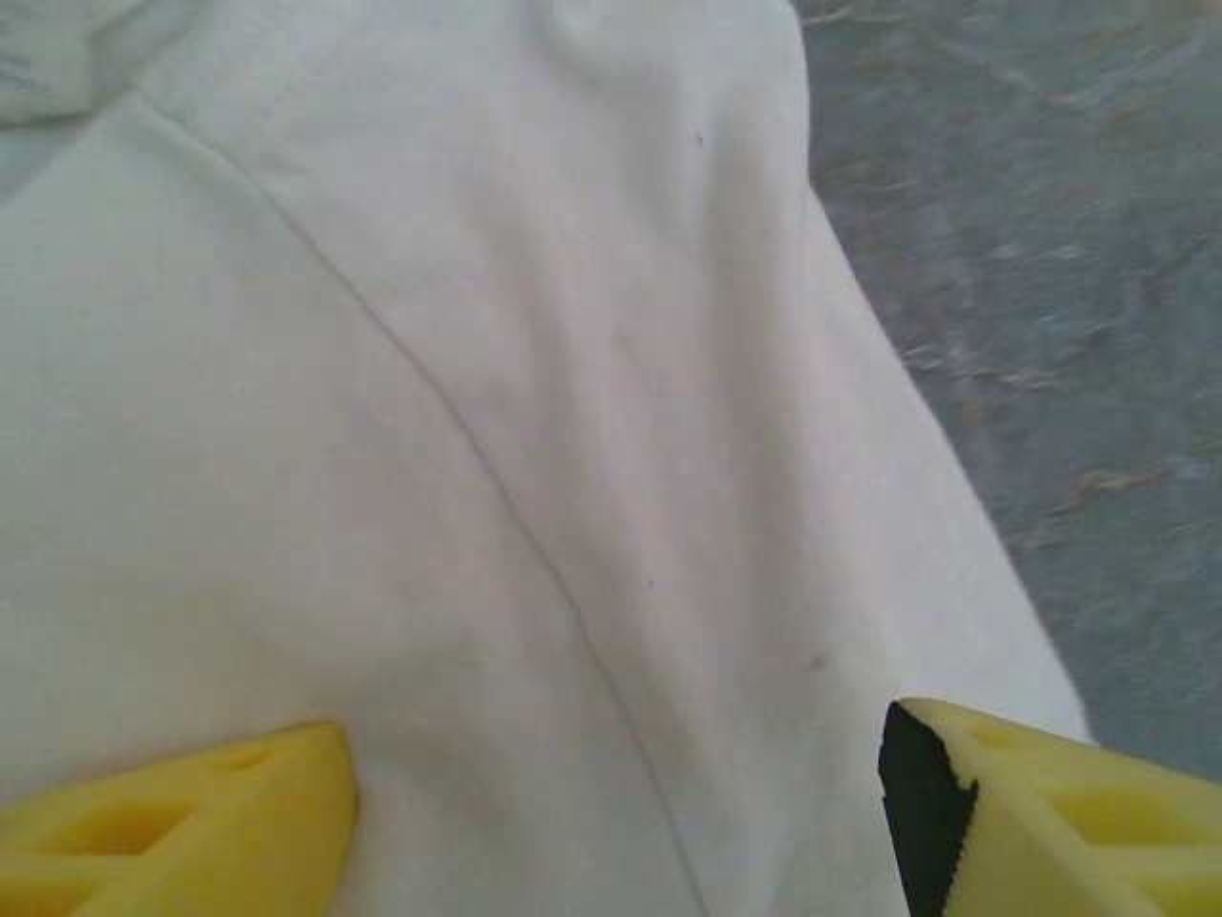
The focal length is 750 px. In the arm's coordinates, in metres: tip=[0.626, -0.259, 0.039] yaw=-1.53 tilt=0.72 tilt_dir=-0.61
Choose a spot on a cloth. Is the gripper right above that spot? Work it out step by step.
Cloth: pixel (464, 415)
Spot straight below the gripper: (564, 715)
Gap right in the image ≈ -0.014 m
Gap up in the image ≈ 0.043 m
Image right, in the arm's axes = (cos(yaw), sin(yaw)) = (cos(-1.53), sin(-1.53)) = (0.041, -0.999)
Image up, in the arm's axes = (-sin(yaw), cos(yaw)) = (0.999, 0.041)
Move = gap right × image right + gap up × image up = -0.014 × (0.041, -0.999) + 0.043 × (0.999, 0.041) = (0.042, 0.016) m
New position = tip + move = (0.626, -0.259) + (0.042, 0.016) = (0.668, -0.243) m
Length of the move = √(0.042² + 0.016²) = 0.045 m
Lined up (within 0.02 m)? 0.045 ≥ 0.02, so no
